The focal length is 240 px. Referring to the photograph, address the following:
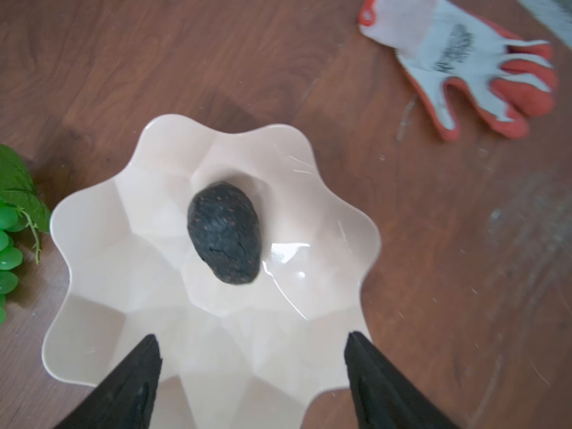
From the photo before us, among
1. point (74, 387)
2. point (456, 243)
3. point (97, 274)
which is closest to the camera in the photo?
point (97, 274)

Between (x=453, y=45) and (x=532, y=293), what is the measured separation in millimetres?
268

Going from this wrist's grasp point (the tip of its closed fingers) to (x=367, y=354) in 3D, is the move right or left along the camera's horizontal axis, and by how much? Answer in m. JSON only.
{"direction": "right", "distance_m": 0.038}

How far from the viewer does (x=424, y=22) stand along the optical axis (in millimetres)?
263

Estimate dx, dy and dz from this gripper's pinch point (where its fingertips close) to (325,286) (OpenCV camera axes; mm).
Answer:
(44, 9, 124)

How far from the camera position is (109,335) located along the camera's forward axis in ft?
0.582

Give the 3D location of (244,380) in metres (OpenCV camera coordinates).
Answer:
(-0.036, 0.128, 0.198)

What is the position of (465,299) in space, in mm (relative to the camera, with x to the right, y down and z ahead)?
(194, 87, 291)

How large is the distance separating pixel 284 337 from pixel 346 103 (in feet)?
0.742

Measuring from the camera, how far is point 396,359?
275 mm

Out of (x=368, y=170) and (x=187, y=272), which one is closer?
(x=187, y=272)

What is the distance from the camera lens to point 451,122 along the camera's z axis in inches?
10.58

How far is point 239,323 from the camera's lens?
227mm

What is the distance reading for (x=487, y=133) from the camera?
0.295m

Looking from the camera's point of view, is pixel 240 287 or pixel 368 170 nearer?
pixel 240 287

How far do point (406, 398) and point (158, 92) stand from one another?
0.273 meters

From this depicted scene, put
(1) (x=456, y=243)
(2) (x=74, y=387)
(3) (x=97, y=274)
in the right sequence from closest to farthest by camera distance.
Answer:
(3) (x=97, y=274), (2) (x=74, y=387), (1) (x=456, y=243)

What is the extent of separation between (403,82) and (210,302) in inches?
11.59

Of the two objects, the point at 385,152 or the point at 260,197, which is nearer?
the point at 260,197

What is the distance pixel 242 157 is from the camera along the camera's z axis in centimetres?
20.0

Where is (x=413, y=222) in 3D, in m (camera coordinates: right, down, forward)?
(0.134, 0.007, 0.278)

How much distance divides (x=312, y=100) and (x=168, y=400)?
0.927 ft

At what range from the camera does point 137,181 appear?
7.14 inches

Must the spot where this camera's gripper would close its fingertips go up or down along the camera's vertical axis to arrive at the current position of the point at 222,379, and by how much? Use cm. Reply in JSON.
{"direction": "down", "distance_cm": 7.9}

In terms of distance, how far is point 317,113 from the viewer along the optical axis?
0.841 feet

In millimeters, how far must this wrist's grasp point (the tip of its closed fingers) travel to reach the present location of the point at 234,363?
136

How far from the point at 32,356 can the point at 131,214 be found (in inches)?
6.66
